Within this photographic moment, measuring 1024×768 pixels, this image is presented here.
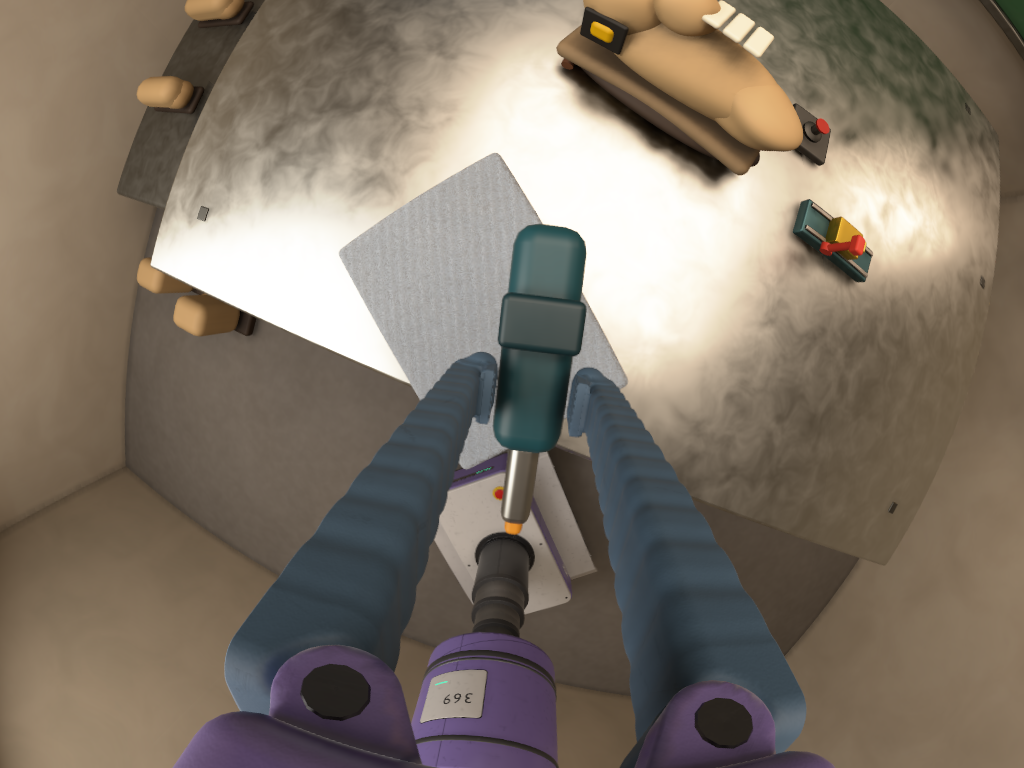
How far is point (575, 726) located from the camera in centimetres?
142.0

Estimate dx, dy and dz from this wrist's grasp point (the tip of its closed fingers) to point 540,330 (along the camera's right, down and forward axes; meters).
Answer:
(0.004, -0.044, -0.024)

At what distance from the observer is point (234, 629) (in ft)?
3.975

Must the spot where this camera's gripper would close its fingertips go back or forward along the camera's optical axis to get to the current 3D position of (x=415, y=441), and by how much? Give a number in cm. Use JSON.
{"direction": "back", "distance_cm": 16.4}

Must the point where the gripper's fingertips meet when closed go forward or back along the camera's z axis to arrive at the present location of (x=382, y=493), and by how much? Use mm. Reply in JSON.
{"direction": "back", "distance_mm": 202}

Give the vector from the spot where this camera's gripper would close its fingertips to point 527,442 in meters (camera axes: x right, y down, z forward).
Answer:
(-0.004, 0.038, 0.009)

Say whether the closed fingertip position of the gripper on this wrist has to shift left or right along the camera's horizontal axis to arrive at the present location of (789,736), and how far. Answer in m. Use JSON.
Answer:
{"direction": "right", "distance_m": 0.031}

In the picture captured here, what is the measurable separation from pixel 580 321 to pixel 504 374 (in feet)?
0.231

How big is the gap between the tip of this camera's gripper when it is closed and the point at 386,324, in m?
0.298

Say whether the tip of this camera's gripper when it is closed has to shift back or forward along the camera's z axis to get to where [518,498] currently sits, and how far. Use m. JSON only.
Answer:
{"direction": "forward", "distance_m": 0.032}

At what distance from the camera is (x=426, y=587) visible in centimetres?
157.7

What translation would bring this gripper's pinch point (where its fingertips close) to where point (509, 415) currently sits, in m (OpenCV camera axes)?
(-0.017, 0.017, 0.005)

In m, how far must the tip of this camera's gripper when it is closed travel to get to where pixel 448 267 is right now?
0.272

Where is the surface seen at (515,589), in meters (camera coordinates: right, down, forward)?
(0.010, 0.561, 1.014)

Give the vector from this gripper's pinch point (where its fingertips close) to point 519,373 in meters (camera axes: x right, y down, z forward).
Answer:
(-0.010, -0.014, -0.004)

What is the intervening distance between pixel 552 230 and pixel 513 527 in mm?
249

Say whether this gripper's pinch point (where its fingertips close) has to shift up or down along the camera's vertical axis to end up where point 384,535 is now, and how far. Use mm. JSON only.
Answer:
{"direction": "down", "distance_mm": 27}

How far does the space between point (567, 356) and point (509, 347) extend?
0.046 metres

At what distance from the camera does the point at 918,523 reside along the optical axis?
3.899 ft

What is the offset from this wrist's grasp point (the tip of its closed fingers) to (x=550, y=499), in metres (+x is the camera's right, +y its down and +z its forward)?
(0.114, 0.380, 1.020)
